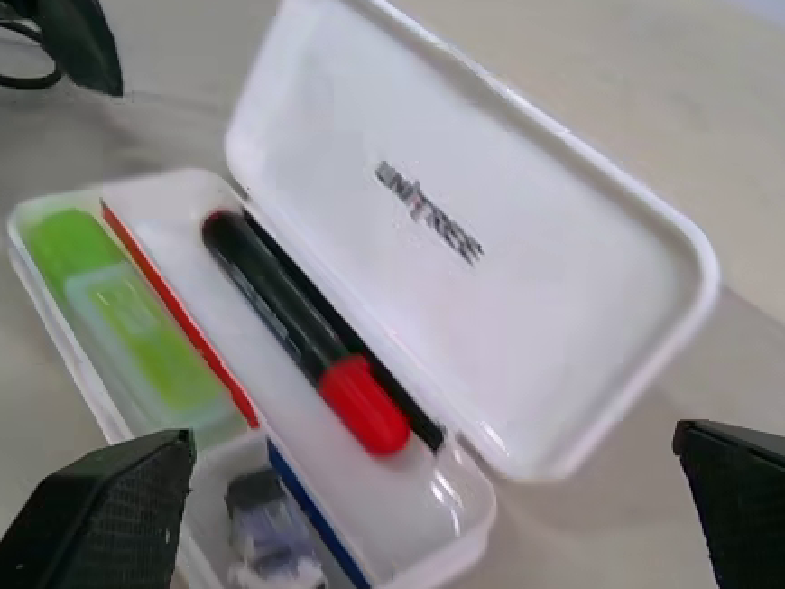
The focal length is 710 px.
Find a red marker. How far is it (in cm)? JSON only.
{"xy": [338, 373], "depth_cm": 23.0}
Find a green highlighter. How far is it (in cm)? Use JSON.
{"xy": [161, 383], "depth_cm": 21.5}
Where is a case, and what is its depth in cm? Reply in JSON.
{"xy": [518, 279], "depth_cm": 20.8}
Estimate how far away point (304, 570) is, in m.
0.189
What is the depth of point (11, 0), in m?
0.260
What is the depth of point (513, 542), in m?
0.218
